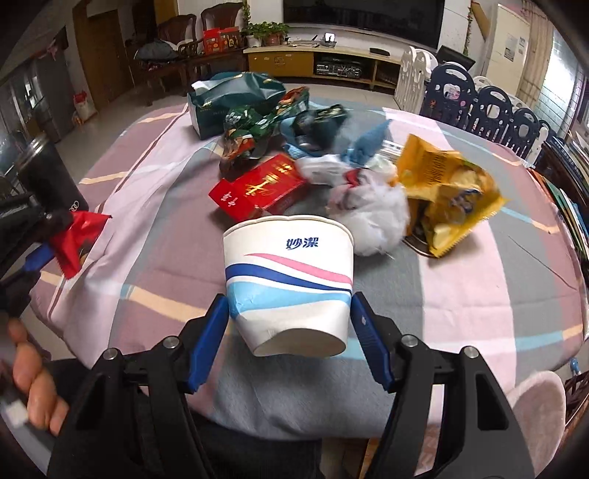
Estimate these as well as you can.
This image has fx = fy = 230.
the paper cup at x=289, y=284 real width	6.7 centimeters
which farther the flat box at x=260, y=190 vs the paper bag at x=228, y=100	the paper bag
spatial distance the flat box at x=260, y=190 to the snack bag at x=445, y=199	18.3 centimeters
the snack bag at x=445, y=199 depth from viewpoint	17.8 centimeters
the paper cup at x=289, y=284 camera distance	10.9 centimeters
